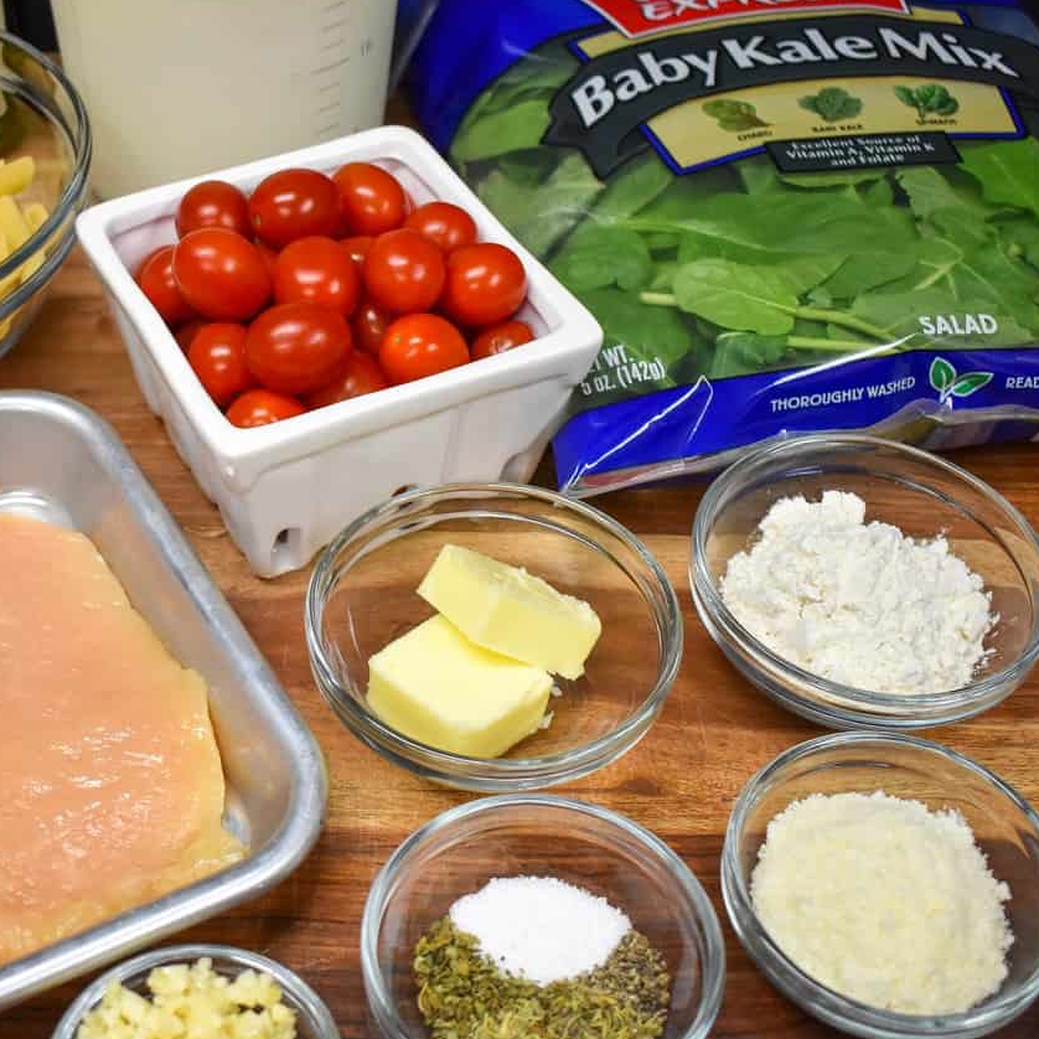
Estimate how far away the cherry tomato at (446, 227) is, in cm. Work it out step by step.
Opposite edges: (417, 206), (474, 244)
Real size ≈ 2.0 cm
Size in pixels = √((474 - 417)² + (244 - 206)²) = 69 px
Focal length ≈ 1590 px
Distance = focal length × real size / size in pixels = 1590 × 2.0 / 69 = 46.1 cm
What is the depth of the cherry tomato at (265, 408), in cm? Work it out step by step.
Opposite edges: (228, 420), (299, 401)
Real size ≈ 2.0 cm
Size in pixels = √((299 - 228)² + (420 - 401)²) = 73 px
Distance = focal length × real size / size in pixels = 1590 × 2.0 / 73 = 43.6 cm
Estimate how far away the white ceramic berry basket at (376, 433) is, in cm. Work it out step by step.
Opposite edges: (154, 414), (539, 261)
Real size ≈ 11.8 cm
Size in pixels = √((539 - 154)² + (414 - 261)²) = 414 px
Distance = focal length × real size / size in pixels = 1590 × 11.8 / 414 = 45.3 cm
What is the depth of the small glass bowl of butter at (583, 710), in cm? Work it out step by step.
Opposite edges: (304, 637), (683, 637)
Real size ≈ 10.4 cm
Size in pixels = 683 - 304 = 379 px
Distance = focal length × real size / size in pixels = 1590 × 10.4 / 379 = 43.6 cm
